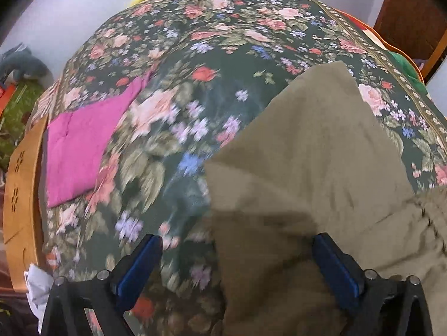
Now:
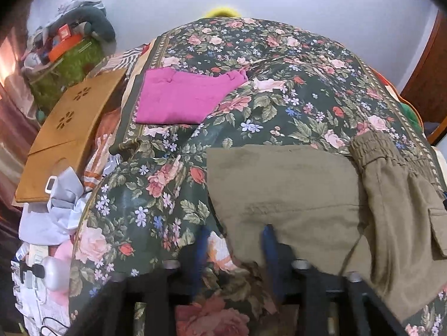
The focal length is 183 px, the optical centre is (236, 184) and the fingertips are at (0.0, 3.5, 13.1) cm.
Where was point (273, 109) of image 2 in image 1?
[158, 170]
